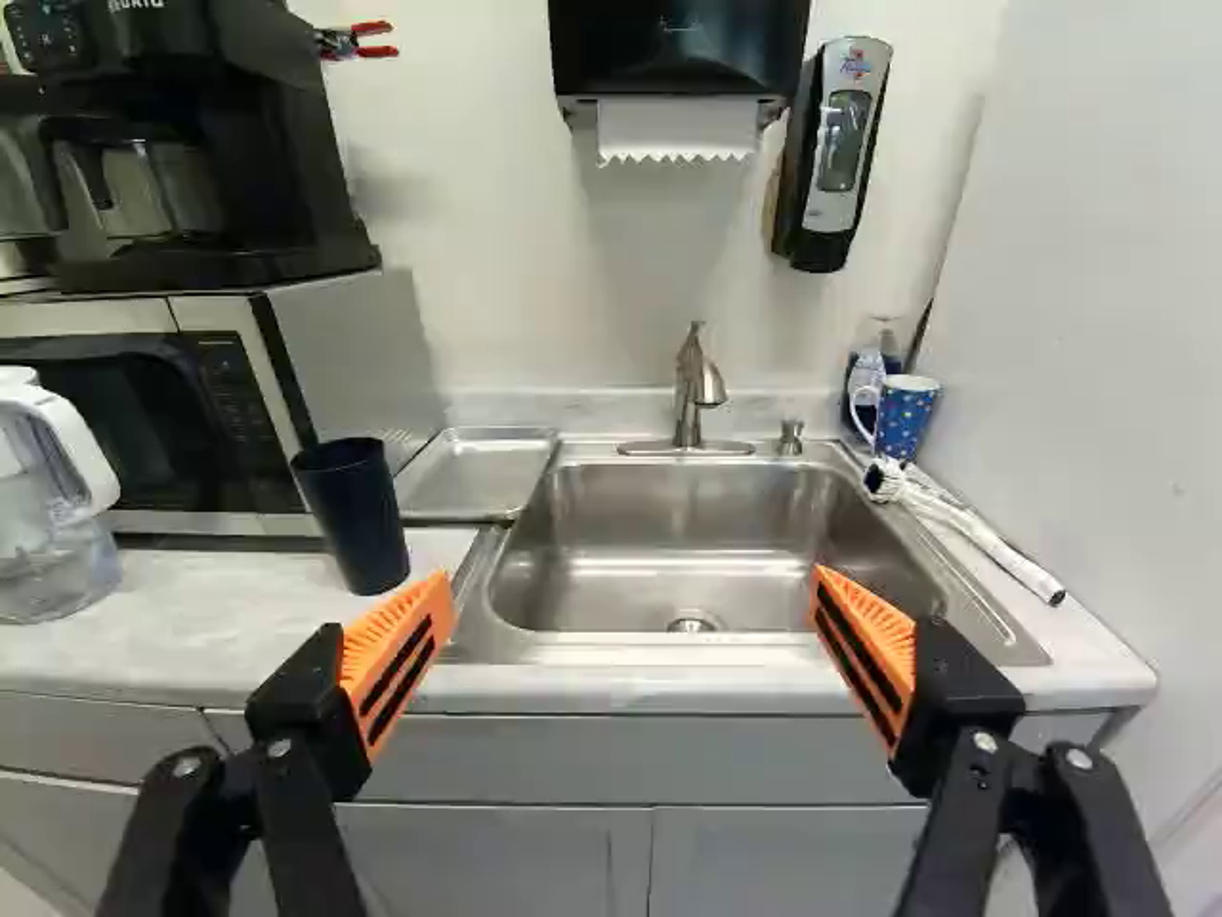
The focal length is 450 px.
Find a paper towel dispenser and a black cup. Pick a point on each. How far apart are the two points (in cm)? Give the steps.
Paper towel dispenser: pixel (669, 48), depth ≈ 47.1 cm
Black cup: pixel (346, 482), depth ≈ 43.3 cm
Difference across the image ≈ 56.0 cm
Depth difference = 47.1 − 43.3 = 3.8 cm
Distance = √(difference across the image² + depth difference²) = √(56.0² + 3.8²) = 56.1 cm
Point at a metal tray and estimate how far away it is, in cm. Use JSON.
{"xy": [478, 472], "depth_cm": 74.3}
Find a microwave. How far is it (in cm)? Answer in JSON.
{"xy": [201, 390], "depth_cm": 46.5}
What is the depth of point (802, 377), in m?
0.86
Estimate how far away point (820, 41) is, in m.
0.62
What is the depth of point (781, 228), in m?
0.70
